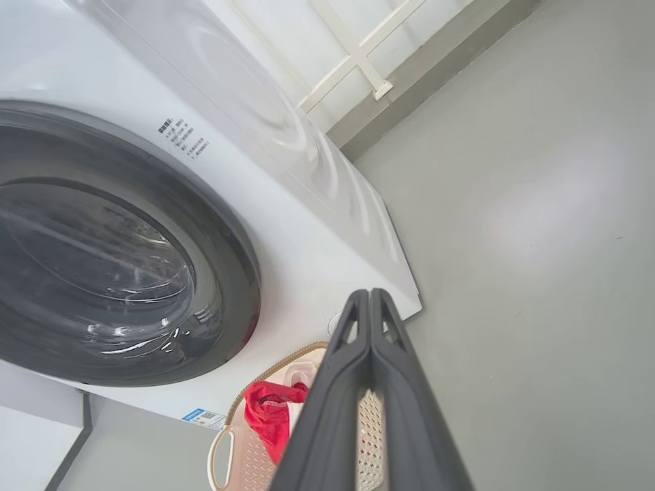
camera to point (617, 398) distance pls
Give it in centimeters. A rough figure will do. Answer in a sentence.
Seen from the camera, point (617, 398) lies at a depth of 34 centimeters.

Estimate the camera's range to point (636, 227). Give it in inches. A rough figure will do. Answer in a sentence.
In camera coordinates, point (636, 227) has a depth of 17 inches.

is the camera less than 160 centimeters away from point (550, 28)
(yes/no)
Yes.

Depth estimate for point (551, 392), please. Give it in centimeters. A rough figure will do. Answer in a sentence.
Point (551, 392) lies at roughly 39 centimeters from the camera.

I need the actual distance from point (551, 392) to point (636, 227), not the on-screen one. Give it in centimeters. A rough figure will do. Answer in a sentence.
The 3D distance between point (551, 392) and point (636, 227) comes to 27 centimeters.

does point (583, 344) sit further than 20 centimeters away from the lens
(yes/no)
Yes.

